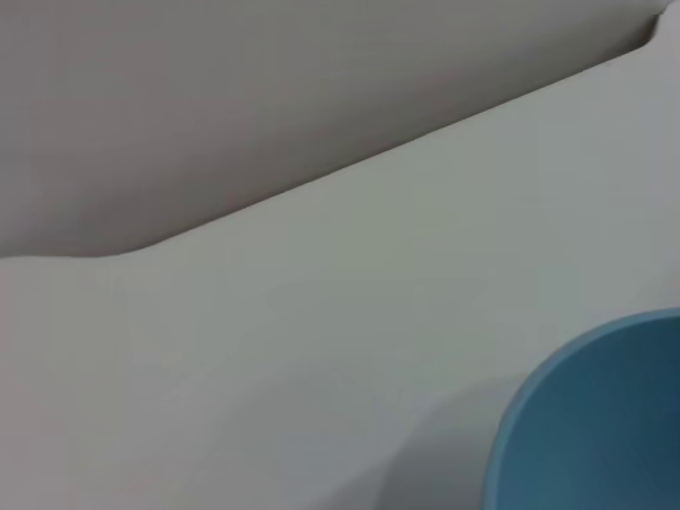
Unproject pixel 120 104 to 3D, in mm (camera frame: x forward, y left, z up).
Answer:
(297, 82, 56)

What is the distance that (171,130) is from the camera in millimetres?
320

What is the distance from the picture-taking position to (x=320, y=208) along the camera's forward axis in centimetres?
33.2

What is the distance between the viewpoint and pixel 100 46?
0.276 meters

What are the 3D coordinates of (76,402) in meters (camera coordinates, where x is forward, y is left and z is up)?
(0.261, 0.086, -0.048)

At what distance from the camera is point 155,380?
26.8 centimetres

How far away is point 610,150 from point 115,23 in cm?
22.5

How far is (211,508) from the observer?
0.240 meters

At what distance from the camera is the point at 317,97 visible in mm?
355

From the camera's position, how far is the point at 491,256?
1.043 ft

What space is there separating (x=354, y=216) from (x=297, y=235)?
2.6 cm

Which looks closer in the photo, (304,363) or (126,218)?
(304,363)

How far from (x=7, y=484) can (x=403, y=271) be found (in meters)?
0.155

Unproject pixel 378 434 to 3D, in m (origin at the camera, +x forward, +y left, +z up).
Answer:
(0.261, -0.012, -0.058)

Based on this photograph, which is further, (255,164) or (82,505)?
(255,164)

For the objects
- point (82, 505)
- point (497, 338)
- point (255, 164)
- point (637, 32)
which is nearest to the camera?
point (82, 505)

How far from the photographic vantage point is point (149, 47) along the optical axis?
0.945 ft

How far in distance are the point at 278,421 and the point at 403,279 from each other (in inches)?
3.07

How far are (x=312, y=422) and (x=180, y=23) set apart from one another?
14.9 cm

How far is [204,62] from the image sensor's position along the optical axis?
0.306 meters

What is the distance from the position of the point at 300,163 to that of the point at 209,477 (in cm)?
17.4

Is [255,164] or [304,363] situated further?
[255,164]

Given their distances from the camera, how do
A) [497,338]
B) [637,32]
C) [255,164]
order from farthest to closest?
[637,32] > [255,164] > [497,338]
